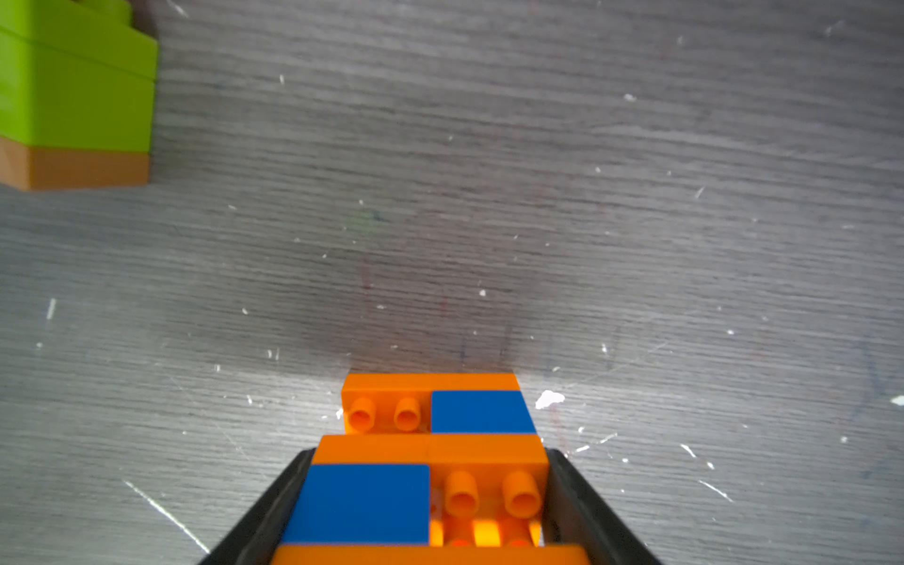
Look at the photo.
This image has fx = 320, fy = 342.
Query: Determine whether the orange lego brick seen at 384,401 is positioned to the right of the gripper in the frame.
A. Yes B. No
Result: B.
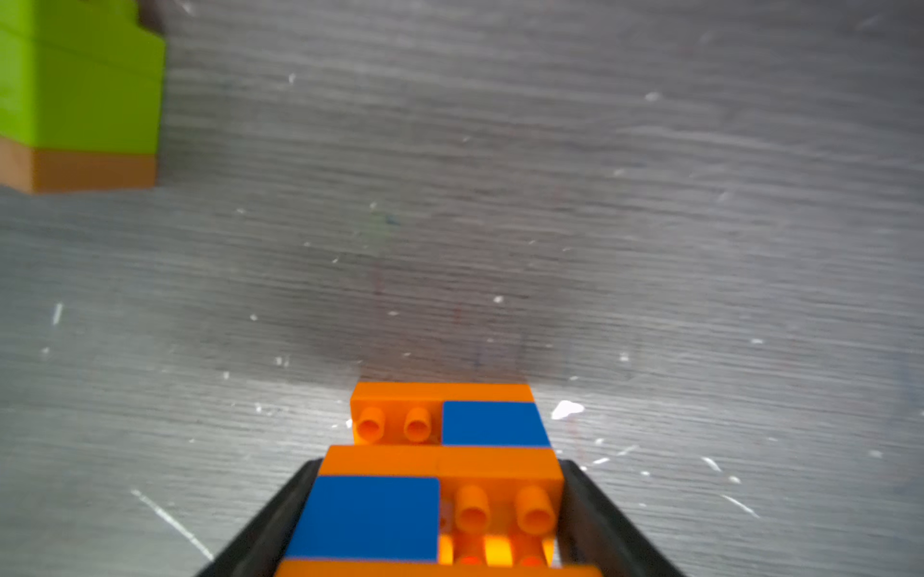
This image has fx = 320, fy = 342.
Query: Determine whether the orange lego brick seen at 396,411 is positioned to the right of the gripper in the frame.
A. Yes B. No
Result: B.
